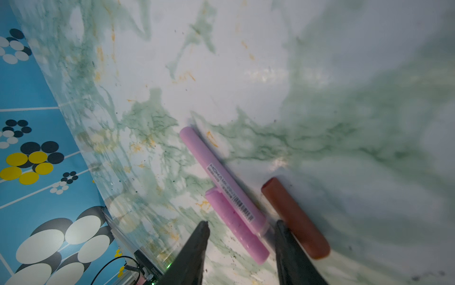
**Question:** If this photo were mirrored side-to-side, on which side of centre would the brown pen cap at x=313, y=241 be: left or right? Format: JSON
**Answer:** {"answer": "left"}

**Question:** To centre the brown pen cap at x=313, y=241 in the next shot, should the wrist yaw right or left? Format: JSON
**Answer:** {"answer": "right"}

